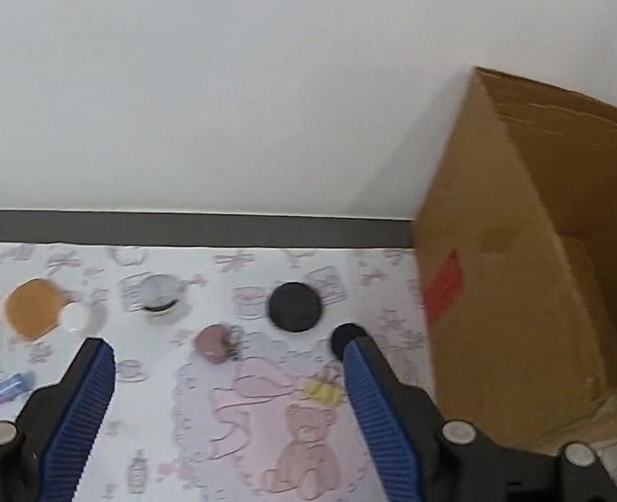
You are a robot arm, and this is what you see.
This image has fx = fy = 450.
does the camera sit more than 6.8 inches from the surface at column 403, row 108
yes

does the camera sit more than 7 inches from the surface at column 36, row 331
yes

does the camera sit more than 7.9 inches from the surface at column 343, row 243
yes

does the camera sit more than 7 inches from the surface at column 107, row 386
no

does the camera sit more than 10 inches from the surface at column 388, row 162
yes

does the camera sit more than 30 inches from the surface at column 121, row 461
no

